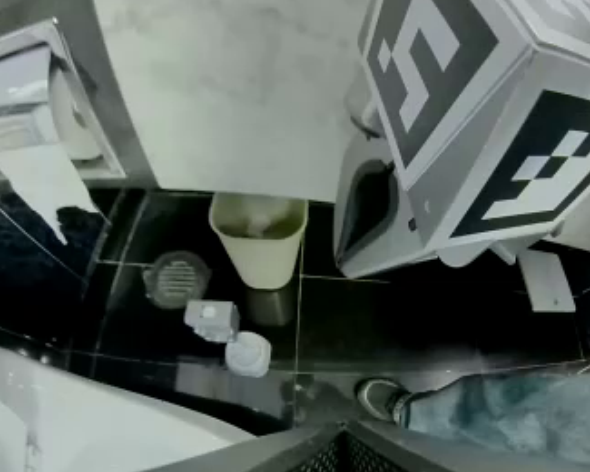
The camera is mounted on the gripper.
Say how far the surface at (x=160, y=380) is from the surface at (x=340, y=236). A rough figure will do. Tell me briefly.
The 3D distance between the surface at (x=160, y=380) and the surface at (x=340, y=236) comes to 76 centimeters.
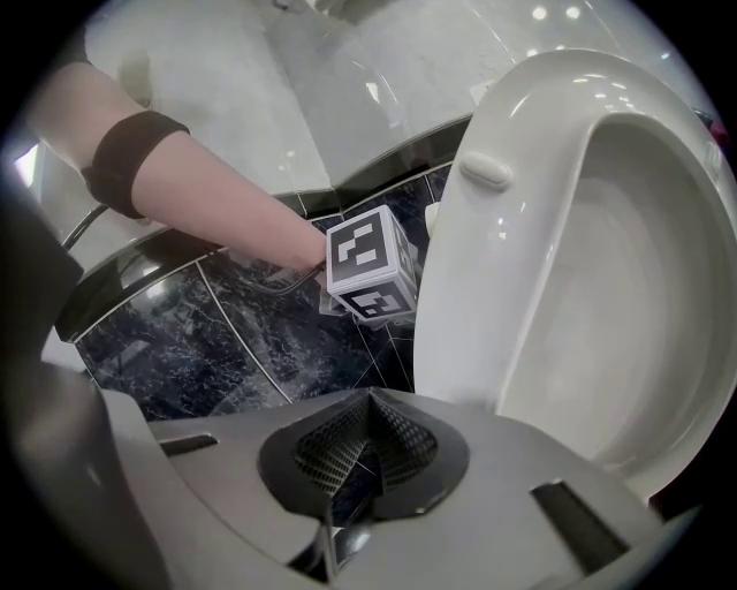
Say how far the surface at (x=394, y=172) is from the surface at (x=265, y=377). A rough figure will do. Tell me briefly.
The 3D distance between the surface at (x=394, y=172) and the surface at (x=265, y=377) comes to 46 centimeters.
